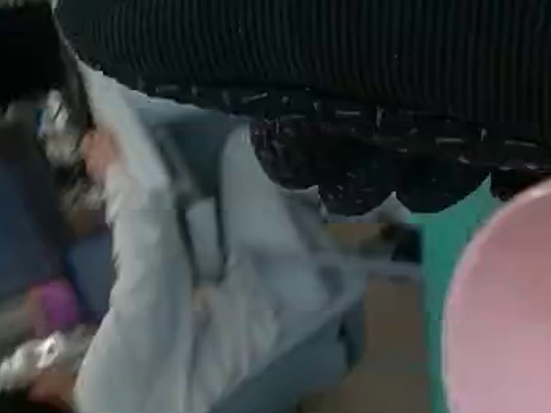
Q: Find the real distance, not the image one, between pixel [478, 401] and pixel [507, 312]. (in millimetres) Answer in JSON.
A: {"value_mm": 37}
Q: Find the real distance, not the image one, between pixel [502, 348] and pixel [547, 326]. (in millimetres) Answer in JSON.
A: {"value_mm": 17}
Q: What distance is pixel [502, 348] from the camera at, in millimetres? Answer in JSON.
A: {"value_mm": 203}
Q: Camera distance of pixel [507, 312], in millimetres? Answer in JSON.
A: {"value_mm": 196}
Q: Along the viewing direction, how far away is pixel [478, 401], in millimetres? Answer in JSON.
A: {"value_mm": 211}
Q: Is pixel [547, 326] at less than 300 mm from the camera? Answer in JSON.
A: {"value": true}
